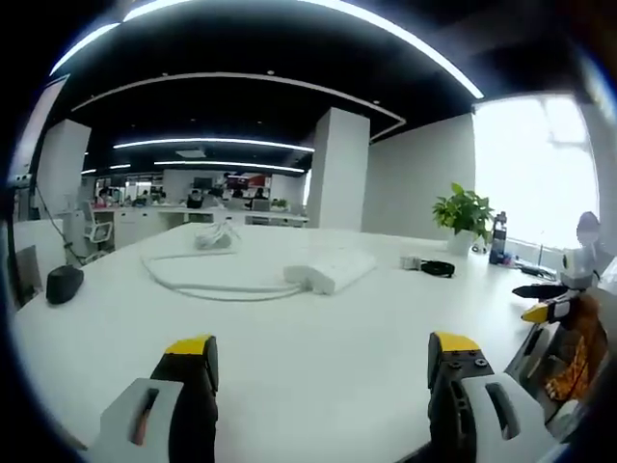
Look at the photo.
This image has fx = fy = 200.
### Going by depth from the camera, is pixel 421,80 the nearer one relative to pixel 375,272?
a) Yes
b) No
b)

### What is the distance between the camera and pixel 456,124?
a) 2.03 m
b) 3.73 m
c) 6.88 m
a)

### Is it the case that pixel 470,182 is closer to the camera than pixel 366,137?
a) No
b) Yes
b)

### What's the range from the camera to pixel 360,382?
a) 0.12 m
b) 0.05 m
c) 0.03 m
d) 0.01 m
a)

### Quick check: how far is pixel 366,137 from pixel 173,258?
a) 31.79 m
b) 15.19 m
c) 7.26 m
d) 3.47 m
d)

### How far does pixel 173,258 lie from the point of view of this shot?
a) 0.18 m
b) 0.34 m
b)

